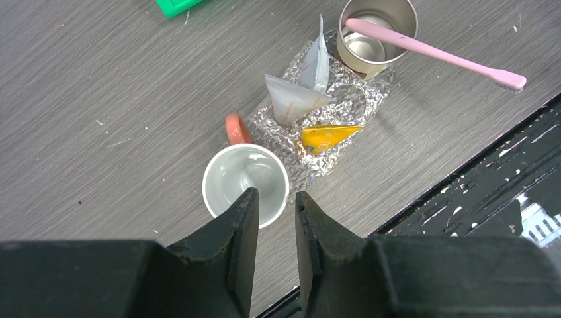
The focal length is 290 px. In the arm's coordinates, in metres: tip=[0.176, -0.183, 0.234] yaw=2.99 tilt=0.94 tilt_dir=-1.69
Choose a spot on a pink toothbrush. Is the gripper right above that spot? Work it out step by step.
Pink toothbrush: pixel (509, 79)
Spot straight below the gripper: (283, 187)
Offset right in the image ≈ 0.175 m
Offset up in the image ≈ 0.084 m
Image right, in the arm's axes = (cos(yaw), sin(yaw)) = (cos(2.99), sin(2.99)) = (-0.989, 0.151)
Image up, in the arm's axes = (-sin(yaw), cos(yaw)) = (-0.151, -0.989)
Move = offset right * image right + offset up * image up = 0.175 * (-0.989, 0.151) + 0.084 * (-0.151, -0.989) = (-0.186, -0.057) m
Target = tip + move = (0.176, -0.183) + (-0.186, -0.057) = (-0.010, -0.240) m
Distance to move = sqrt((-0.186)^2 + (-0.057)^2) = 0.195 m
Lined up (within 0.02 m)? 0.195 >= 0.02, so no
